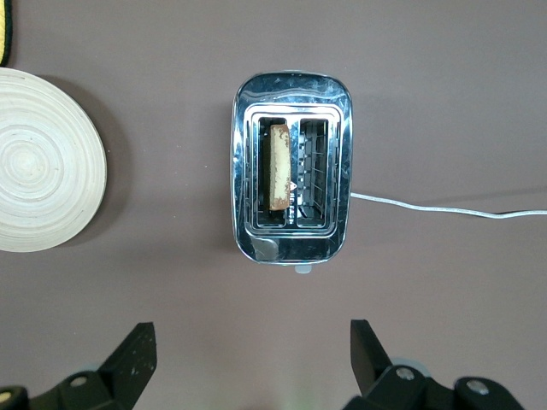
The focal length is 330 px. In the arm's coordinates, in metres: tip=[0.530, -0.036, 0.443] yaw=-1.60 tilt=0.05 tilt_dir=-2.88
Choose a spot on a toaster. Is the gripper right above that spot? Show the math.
Toaster: pixel (290, 166)
Where the gripper would land: (262, 217)
Error right in the image ~ 0.035 m
Error up in the image ~ 0.068 m
Image right, in the arm's axes = (cos(yaw), sin(yaw)) = (cos(-1.60), sin(-1.60)) = (-0.029, -1.000)
Image up, in the arm's axes = (-sin(yaw), cos(yaw)) = (1.000, -0.029)
Move = error right * image right + error up * image up = 0.035 * (-0.029, -1.000) + 0.068 * (1.000, -0.029) = (0.067, -0.037) m
Target = tip + move = (0.530, -0.036) + (0.067, -0.037) = (0.597, -0.073) m
Length of the move = sqrt(0.067**2 + (-0.037)**2) = 0.077 m
Lined up (within 0.02 m)? 0.077 >= 0.02, so no
